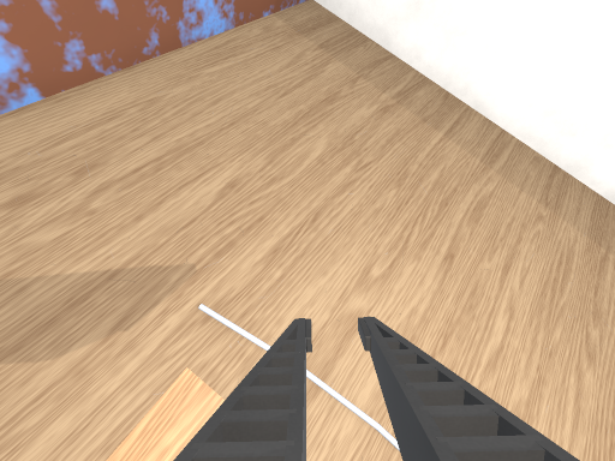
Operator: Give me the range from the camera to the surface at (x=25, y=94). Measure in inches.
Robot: ~14.7 inches.
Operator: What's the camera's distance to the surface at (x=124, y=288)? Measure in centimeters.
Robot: ~30.6 centimeters.
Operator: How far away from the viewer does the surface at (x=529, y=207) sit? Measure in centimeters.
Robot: ~51.7 centimeters.
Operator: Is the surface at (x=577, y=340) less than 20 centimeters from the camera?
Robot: No.
